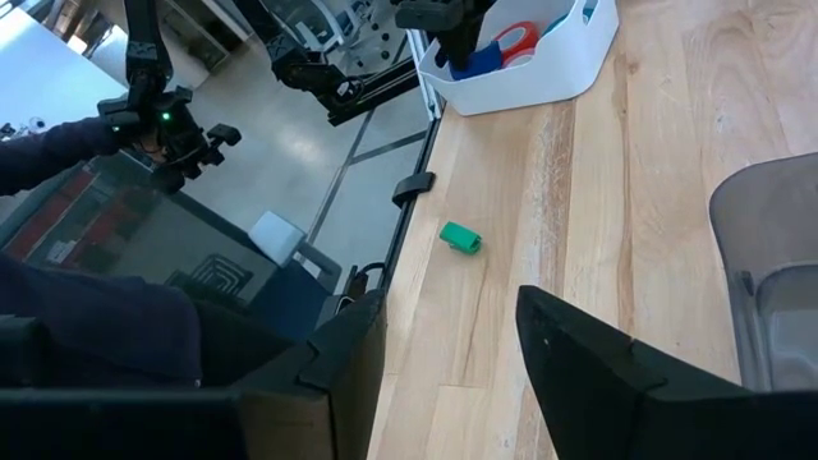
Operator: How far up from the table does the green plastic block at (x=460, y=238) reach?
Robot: 22 mm
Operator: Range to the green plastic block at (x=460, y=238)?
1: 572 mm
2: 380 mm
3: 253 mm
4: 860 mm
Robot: 2
